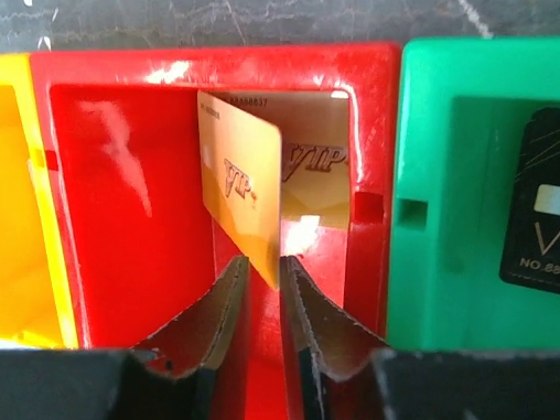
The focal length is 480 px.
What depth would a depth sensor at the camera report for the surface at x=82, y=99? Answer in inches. 6.2 inches
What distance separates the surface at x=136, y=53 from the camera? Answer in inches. 5.1 inches
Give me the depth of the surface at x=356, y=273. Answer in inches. 4.5 inches
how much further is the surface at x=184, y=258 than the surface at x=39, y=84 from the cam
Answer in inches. 2.6 inches
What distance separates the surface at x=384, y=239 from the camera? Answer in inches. 4.3 inches
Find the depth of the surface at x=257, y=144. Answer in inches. 5.7 inches
